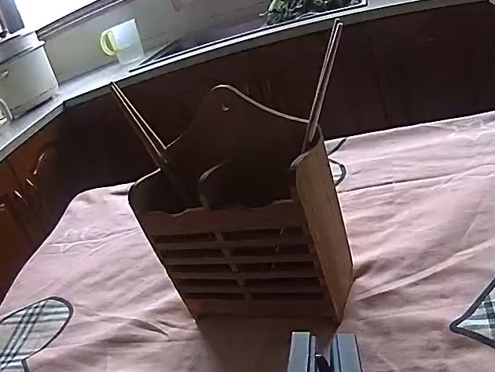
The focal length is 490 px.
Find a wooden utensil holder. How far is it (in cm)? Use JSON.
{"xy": [277, 257], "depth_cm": 35.7}
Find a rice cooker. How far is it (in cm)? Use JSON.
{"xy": [20, 72], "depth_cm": 149.9}
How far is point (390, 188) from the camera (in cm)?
52.7
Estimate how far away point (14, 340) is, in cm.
46.2
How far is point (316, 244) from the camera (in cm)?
34.2
